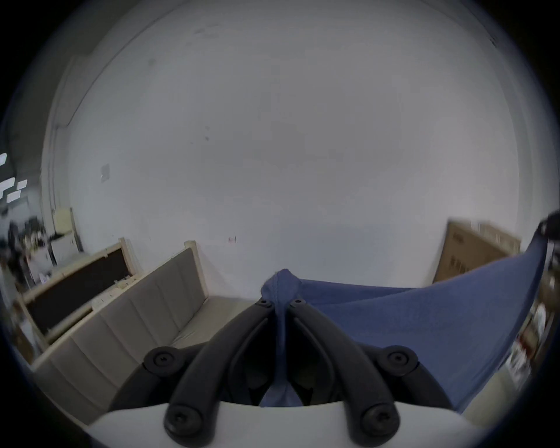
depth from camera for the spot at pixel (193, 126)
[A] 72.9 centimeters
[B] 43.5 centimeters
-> A
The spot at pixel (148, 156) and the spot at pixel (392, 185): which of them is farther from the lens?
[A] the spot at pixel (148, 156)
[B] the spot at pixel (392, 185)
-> A
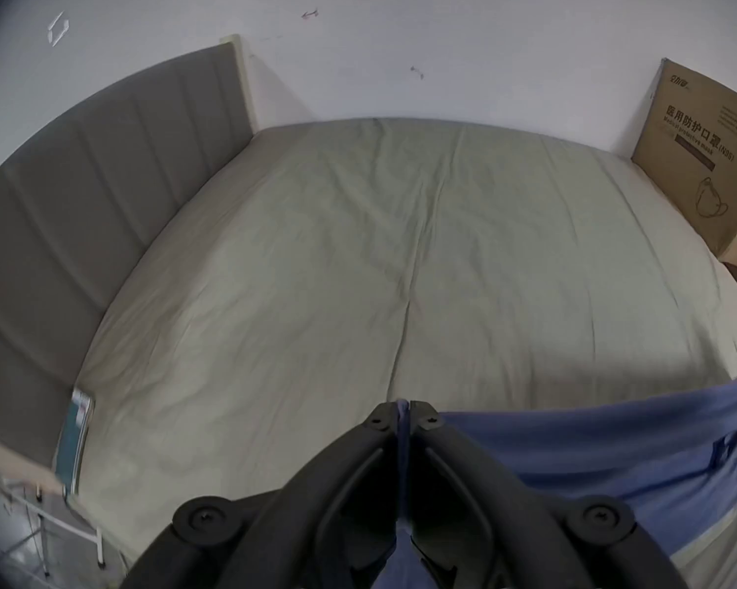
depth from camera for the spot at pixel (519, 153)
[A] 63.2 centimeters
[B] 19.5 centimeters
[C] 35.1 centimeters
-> A
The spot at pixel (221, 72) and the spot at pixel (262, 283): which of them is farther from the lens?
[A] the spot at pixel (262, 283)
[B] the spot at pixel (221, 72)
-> B
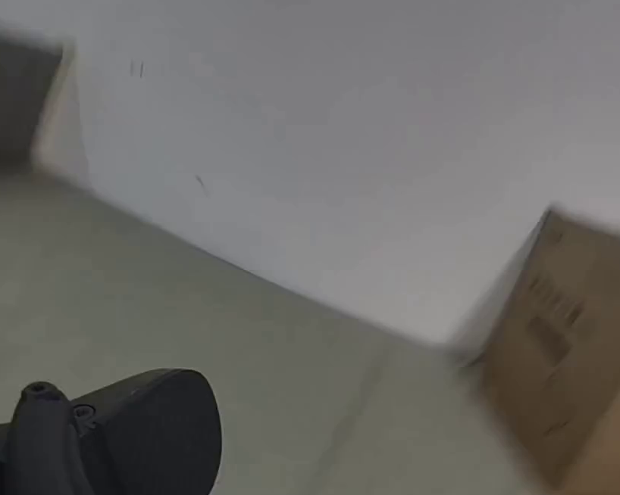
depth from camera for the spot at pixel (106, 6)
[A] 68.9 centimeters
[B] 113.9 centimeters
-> B
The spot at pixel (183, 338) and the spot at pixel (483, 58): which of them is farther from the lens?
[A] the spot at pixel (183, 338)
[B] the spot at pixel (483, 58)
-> B
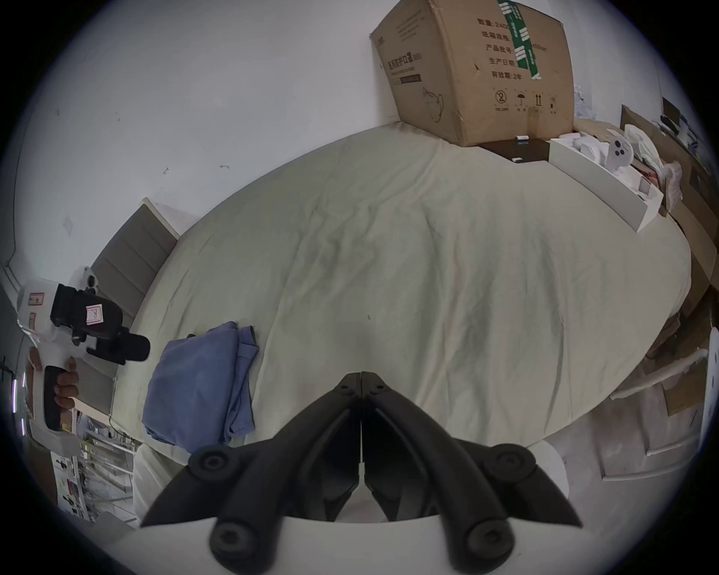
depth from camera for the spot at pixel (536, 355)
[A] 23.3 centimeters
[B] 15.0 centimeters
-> B
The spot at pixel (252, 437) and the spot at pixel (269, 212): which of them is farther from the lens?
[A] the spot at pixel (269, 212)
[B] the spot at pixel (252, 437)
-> A
